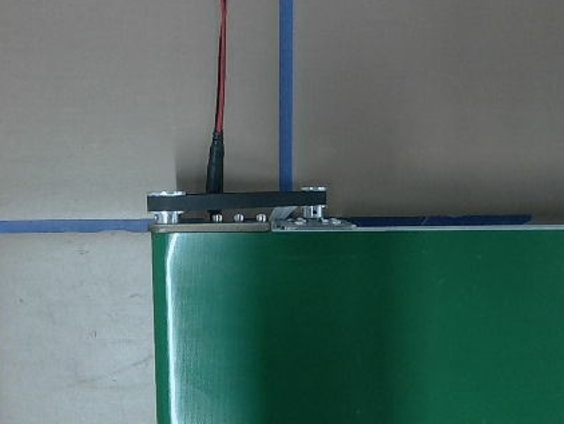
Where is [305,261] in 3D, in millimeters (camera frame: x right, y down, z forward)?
(15, 32, 406)

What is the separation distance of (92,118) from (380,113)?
0.707 ft

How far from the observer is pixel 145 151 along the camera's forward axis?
466 millimetres

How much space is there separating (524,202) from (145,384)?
32.5 cm

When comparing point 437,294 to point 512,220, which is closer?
point 437,294

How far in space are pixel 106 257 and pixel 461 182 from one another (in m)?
0.277

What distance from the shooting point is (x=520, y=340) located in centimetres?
41.7

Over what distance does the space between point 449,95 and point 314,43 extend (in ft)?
0.353

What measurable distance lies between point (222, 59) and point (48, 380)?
0.283 meters

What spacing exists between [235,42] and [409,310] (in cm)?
23.0

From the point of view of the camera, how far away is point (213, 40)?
465 mm

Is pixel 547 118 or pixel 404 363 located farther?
pixel 547 118

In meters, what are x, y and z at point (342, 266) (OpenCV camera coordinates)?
(0.039, 0.036, 0.407)

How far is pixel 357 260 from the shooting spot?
408 mm

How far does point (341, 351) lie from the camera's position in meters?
0.410

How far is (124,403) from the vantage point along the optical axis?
0.477 meters

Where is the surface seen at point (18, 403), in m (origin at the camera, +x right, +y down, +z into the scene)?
(-0.210, 0.152, 0.471)

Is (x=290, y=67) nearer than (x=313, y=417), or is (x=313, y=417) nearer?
(x=313, y=417)

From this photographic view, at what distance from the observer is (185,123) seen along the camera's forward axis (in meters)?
0.467

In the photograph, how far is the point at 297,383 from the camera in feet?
1.340

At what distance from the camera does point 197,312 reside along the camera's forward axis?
0.402 m
